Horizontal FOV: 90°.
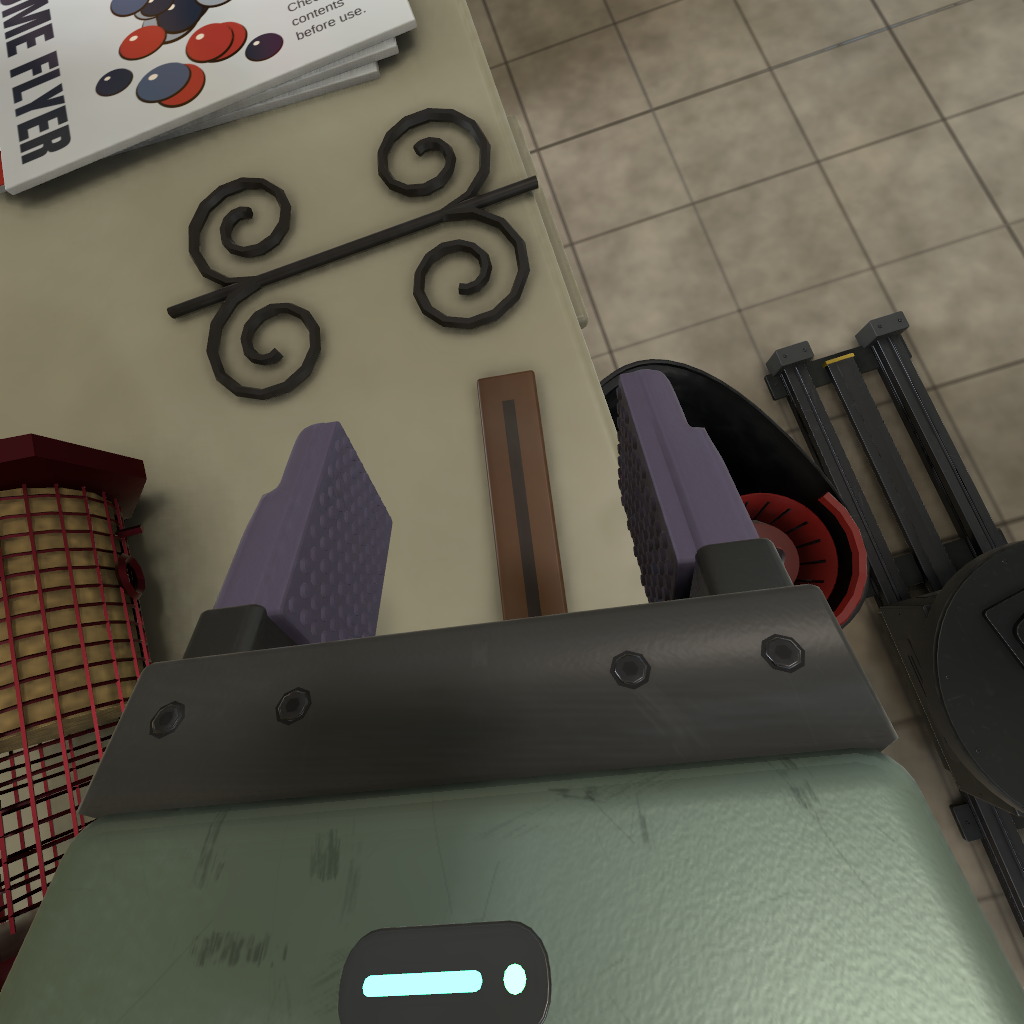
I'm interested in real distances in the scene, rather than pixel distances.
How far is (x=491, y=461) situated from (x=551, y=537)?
48mm

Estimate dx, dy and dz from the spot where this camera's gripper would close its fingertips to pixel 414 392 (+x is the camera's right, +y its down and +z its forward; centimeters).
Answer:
(-4.6, -4.8, 13.5)

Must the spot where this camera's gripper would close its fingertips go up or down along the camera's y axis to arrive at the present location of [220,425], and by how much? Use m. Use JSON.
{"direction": "up", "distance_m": 0.033}

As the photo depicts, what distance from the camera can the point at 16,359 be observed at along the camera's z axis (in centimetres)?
30.2

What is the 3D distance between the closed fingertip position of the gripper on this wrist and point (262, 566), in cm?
6.1

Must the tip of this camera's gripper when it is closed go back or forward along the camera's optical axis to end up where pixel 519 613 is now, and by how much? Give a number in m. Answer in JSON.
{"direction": "forward", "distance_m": 0.102}

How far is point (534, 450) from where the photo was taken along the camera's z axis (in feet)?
0.809

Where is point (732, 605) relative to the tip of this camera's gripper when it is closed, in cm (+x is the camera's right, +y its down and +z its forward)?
(3.3, 2.6, -6.6)

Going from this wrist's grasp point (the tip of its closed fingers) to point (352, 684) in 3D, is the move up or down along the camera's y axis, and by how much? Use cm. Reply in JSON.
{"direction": "down", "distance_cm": 3.7}

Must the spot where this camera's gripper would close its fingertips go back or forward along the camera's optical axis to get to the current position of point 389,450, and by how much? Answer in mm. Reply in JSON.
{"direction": "forward", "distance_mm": 131}

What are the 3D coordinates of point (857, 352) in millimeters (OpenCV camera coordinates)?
(751, -347, 1104)

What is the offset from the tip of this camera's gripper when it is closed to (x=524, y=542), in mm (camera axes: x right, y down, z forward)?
(11, 28, 107)

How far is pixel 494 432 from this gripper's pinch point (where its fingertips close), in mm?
123

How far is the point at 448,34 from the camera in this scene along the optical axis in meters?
0.310

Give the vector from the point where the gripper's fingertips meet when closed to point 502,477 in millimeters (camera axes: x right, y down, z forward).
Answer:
(1, -3, 115)

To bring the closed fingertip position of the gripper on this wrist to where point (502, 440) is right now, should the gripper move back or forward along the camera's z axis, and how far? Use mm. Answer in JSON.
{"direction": "forward", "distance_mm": 119}

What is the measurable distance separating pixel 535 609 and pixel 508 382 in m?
0.113

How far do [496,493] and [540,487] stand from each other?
21mm

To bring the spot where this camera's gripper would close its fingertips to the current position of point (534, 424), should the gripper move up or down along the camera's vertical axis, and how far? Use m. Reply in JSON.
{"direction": "up", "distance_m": 0.029}

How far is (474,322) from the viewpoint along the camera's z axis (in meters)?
0.263
